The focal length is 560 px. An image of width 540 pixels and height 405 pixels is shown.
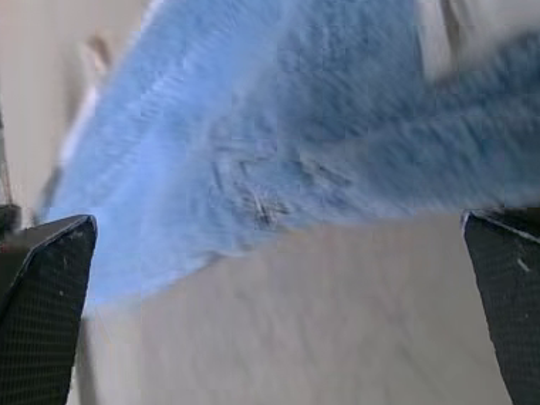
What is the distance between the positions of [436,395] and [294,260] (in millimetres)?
53

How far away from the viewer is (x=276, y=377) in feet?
0.58

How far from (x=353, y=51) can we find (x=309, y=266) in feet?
0.24

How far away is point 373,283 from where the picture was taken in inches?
5.19

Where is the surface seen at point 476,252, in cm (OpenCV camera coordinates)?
(3.2, 0.8, 8.8)

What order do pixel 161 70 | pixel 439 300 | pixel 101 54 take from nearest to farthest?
pixel 439 300
pixel 161 70
pixel 101 54

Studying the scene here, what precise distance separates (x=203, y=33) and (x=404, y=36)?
0.266ft

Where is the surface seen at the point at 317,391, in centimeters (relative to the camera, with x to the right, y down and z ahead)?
(1.3, 5.2, 15.8)

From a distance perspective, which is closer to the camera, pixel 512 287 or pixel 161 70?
pixel 512 287

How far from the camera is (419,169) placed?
0.08 m

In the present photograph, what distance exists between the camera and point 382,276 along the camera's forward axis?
128 mm

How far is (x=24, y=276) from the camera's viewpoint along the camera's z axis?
6.8 cm

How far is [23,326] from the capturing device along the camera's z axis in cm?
6.7

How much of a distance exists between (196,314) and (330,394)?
0.08m

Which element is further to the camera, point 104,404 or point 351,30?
point 104,404

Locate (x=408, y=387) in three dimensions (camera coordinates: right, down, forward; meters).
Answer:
(0.030, 0.041, 0.127)

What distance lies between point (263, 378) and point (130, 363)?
152mm

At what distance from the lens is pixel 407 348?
0.12 metres

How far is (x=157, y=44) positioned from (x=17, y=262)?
0.405 ft

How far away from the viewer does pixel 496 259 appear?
0.09 metres

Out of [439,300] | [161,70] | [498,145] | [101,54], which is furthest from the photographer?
[101,54]

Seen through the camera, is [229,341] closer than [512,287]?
No

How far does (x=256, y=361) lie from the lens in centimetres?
18.5
